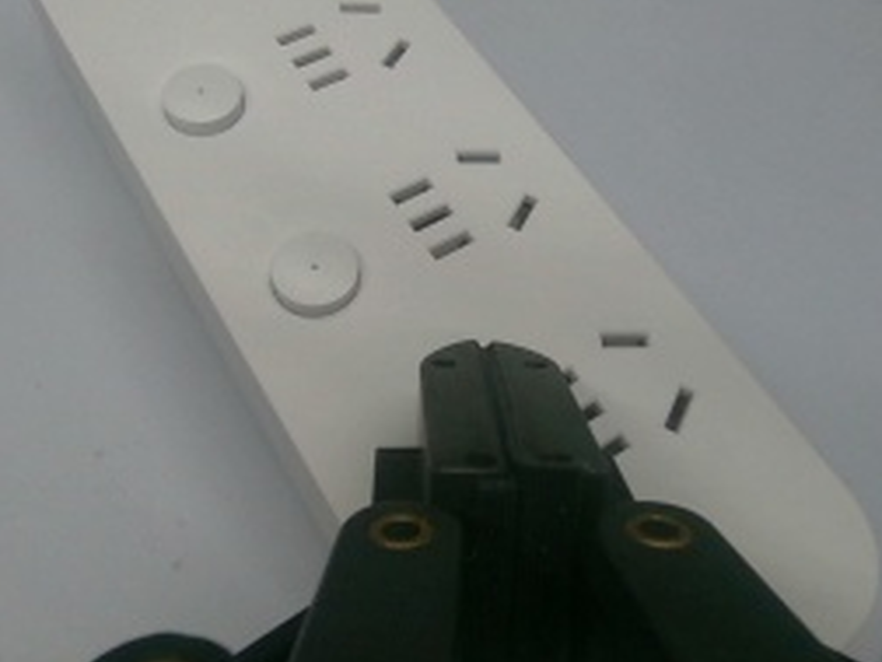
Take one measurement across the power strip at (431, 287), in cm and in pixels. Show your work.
True size ≈ 7.1 cm
Opposite edges: (268, 425), (574, 168)
Apparent size = √((574 - 268)² + (425 - 168)²) = 400 px
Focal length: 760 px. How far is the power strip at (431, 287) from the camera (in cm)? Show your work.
Depth = focal length · true size / apparent size = 760 · 7.1 / 400 = 13.5 cm
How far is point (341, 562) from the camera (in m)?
0.067
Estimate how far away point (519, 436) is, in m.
0.078
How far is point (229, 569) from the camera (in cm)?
13.5
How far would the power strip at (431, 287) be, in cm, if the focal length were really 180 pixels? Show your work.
Depth = focal length · true size / apparent size = 180 · 7.1 / 400 = 3.2 cm
